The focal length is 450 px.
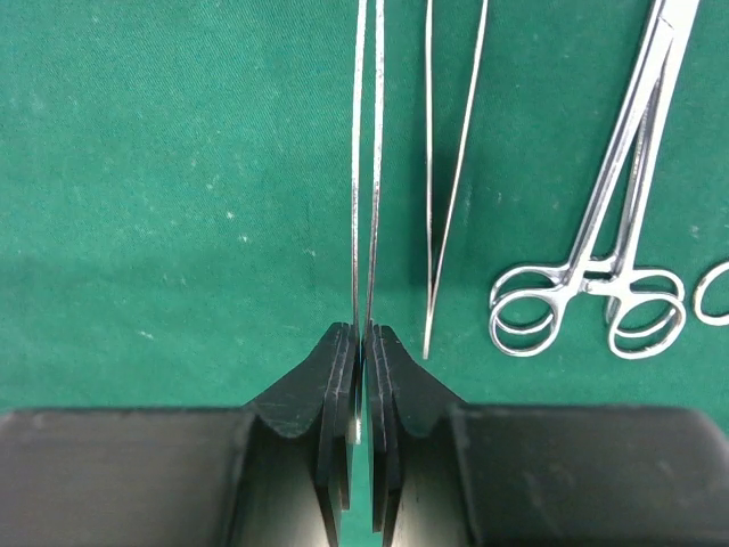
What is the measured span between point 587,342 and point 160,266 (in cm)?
17.1

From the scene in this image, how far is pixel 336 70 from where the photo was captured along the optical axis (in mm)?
136

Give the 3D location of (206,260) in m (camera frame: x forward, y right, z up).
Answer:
(0.171, -0.059, 0.004)

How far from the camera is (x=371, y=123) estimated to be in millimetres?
143

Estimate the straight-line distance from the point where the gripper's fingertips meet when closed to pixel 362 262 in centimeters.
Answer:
2.8

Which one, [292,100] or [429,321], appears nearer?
[292,100]

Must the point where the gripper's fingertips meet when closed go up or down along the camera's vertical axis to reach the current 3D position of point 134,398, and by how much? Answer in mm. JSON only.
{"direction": "down", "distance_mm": 41}

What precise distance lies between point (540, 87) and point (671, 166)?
0.172ft

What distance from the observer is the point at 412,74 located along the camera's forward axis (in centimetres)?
13.6

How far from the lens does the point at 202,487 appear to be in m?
0.029

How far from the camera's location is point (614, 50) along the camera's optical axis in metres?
0.130

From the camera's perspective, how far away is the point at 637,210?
5.91 inches

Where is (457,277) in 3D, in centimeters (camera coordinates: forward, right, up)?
(16.8, 3.6, -0.2)

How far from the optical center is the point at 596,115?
0.138m

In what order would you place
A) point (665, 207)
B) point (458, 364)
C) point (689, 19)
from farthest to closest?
point (458, 364), point (665, 207), point (689, 19)

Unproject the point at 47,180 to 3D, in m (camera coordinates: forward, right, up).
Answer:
(0.159, -0.113, 0.033)

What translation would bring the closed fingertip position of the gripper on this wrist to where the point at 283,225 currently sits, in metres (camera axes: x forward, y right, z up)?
(0.013, -0.026, 0.036)

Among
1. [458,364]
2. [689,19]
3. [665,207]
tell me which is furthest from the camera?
[458,364]

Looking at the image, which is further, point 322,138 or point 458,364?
point 458,364

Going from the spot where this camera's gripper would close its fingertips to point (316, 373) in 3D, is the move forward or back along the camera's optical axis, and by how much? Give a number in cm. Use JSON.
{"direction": "back", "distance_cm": 5.3}

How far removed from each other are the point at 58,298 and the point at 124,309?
1.08 inches

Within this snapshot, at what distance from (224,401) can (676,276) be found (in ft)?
0.632

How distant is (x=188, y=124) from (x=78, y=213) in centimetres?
5.8

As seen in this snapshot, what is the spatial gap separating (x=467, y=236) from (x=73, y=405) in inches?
7.85

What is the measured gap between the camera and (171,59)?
0.138 metres

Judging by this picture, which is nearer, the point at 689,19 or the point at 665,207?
the point at 689,19

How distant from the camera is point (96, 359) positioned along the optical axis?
0.650ft
